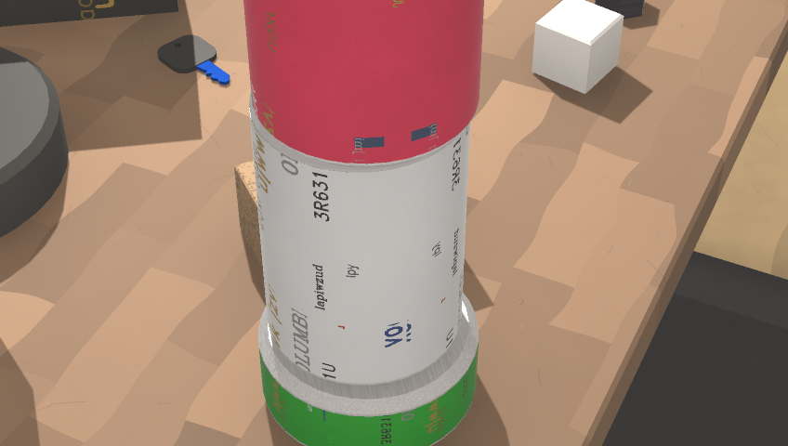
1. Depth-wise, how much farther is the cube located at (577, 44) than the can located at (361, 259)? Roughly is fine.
22 cm.
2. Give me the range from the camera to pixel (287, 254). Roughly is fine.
48 cm.
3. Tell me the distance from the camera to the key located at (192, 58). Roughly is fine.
72 cm.
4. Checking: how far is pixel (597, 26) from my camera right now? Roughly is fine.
69 cm.
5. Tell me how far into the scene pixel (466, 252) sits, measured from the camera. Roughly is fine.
62 cm.
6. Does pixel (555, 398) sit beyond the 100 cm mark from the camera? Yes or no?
No.
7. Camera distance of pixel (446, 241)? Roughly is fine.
48 cm.
